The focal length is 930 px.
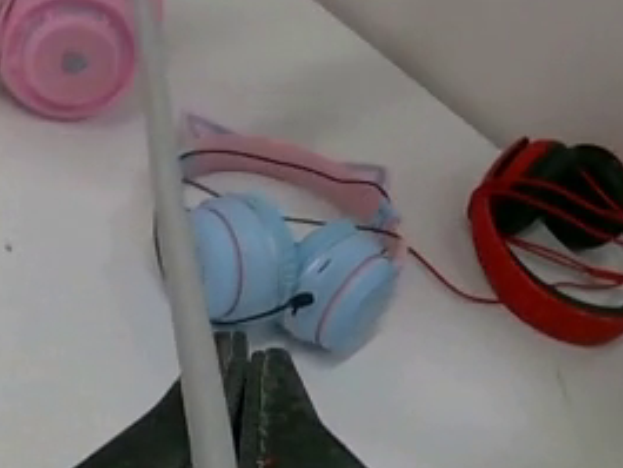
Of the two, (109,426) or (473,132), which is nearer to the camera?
(109,426)

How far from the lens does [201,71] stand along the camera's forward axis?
799 mm

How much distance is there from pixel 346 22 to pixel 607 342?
45.0 centimetres

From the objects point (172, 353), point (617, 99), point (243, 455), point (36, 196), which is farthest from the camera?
point (617, 99)

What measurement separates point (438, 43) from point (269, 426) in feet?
2.85

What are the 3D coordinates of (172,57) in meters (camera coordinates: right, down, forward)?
(-0.120, -0.151, 0.795)

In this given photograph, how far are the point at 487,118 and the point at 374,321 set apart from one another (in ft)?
1.15

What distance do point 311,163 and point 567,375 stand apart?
0.25m

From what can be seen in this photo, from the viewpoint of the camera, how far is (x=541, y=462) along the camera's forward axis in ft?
2.04

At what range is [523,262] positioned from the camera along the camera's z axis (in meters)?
0.72

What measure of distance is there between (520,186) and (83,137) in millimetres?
347

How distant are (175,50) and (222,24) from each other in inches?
3.25

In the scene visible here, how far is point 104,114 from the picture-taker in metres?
0.70

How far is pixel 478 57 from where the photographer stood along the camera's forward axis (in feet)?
2.99

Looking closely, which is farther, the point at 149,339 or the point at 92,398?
the point at 149,339

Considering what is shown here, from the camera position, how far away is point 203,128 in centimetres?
69.9

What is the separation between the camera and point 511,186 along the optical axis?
2.472 feet

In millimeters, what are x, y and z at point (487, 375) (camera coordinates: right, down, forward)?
(126, 101, 663)

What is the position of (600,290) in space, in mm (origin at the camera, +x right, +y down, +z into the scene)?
(246, 49, 794)

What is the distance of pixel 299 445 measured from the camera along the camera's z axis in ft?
0.32

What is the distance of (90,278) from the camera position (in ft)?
1.89

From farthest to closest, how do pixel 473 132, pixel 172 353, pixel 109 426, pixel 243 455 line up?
pixel 473 132 → pixel 172 353 → pixel 109 426 → pixel 243 455
